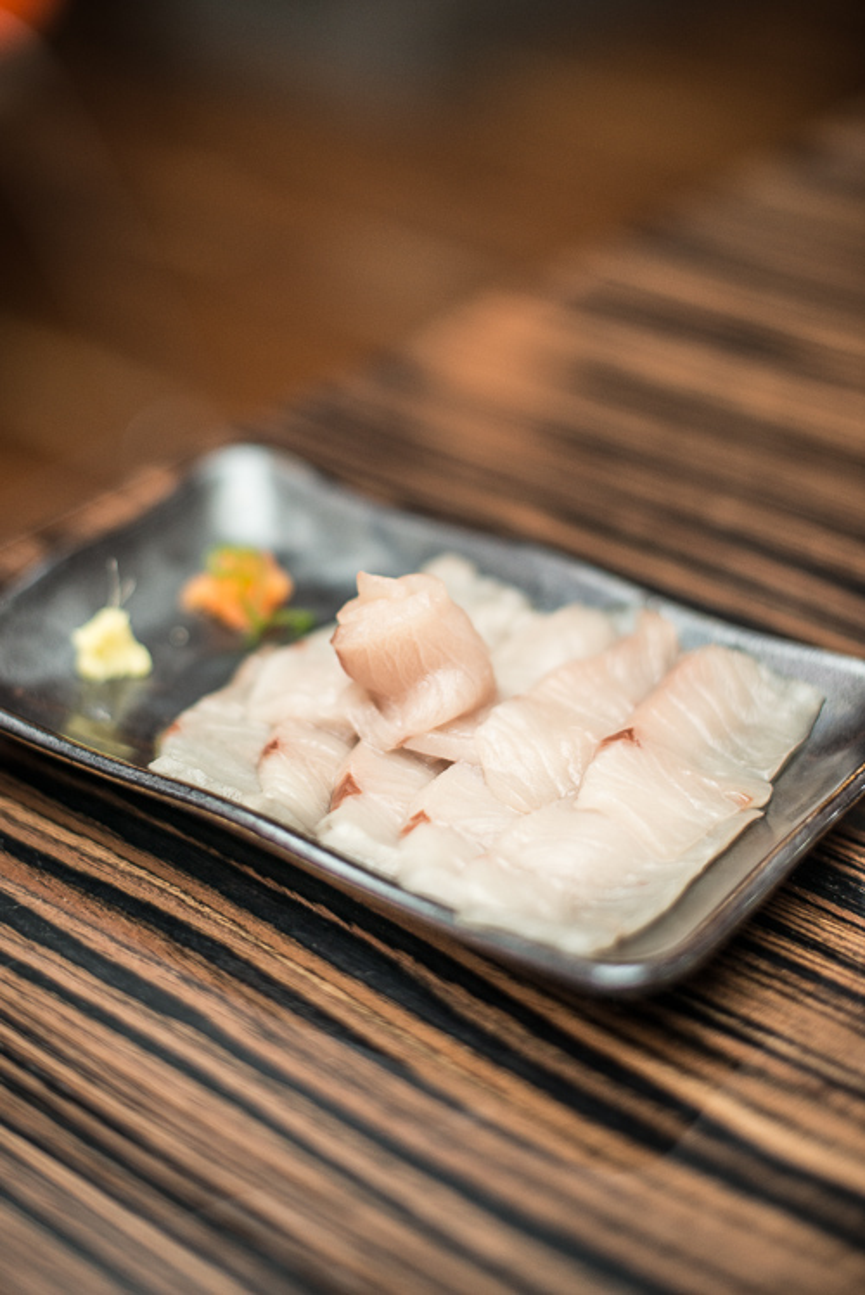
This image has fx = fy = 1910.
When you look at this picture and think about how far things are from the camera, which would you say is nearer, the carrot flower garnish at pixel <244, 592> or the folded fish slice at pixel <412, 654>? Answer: folded fish slice
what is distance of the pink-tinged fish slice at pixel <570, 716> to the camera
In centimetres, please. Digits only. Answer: 44.6
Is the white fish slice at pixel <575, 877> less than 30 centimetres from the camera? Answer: No.
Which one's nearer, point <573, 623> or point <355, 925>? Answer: point <355, 925>
